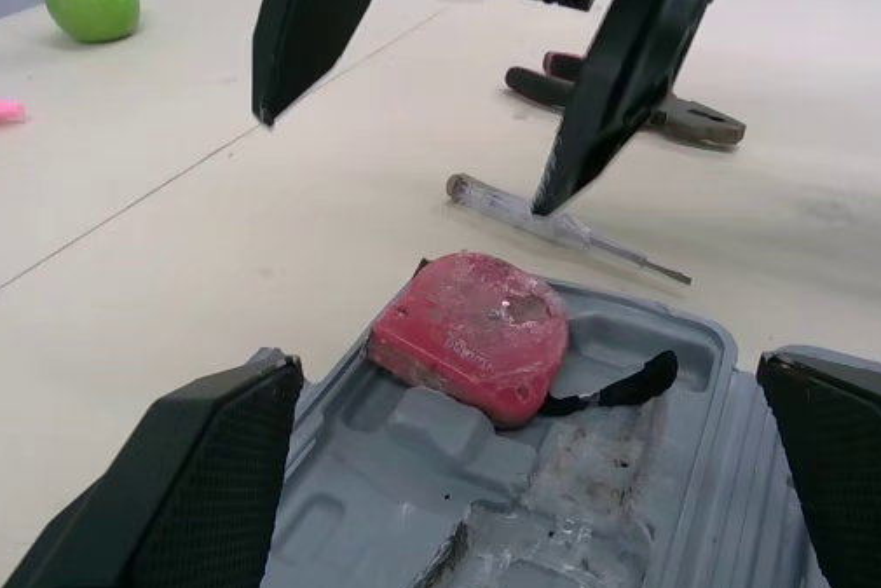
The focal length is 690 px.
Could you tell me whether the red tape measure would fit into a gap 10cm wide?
yes
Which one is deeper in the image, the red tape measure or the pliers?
the pliers
